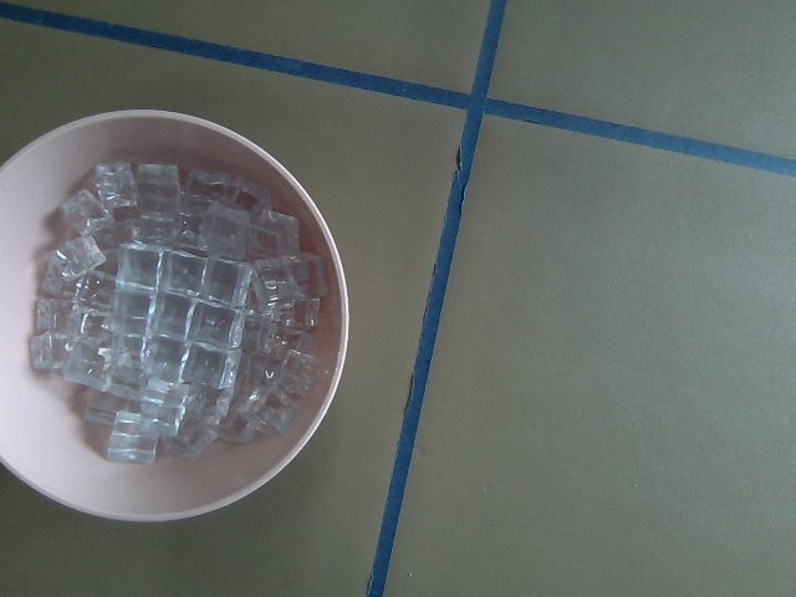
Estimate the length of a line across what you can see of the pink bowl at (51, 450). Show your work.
Real size ≈ 20.1 cm
Opposite edges: (174, 113), (174, 518)
Size in the image = 518 - 113 = 405 px
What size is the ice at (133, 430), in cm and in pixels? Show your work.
Real size ≈ 2.7 cm
Opposite edges: (130, 461), (136, 413)
Size in the image = sqrt((136 - 130)^2 + (461 - 413)^2) = 48 px
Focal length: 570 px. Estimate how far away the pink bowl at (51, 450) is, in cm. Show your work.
Depth = focal length * real size / size in the image = 570 * 20.1 / 405 = 28.3 cm
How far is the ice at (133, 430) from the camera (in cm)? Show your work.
Depth = focal length * real size / size in the image = 570 * 2.7 / 48 = 32.1 cm
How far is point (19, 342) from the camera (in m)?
0.324
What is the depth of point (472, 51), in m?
0.371
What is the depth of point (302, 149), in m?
0.373
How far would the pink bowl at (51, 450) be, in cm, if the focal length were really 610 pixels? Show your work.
Depth = focal length * real size / size in the image = 610 * 20.1 / 405 = 30.3 cm
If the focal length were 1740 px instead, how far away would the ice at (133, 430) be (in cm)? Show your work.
Depth = focal length * real size / size in the image = 1740 * 2.7 / 48 = 97.9 cm
